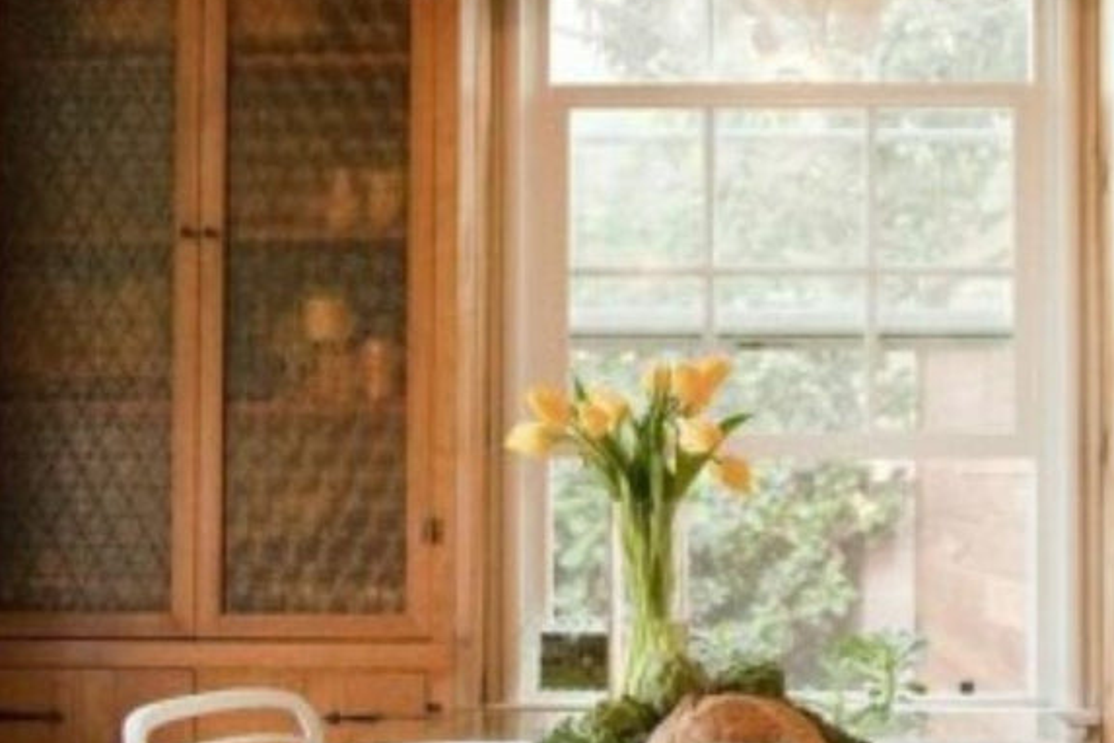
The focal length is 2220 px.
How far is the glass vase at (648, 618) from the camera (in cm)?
290.4
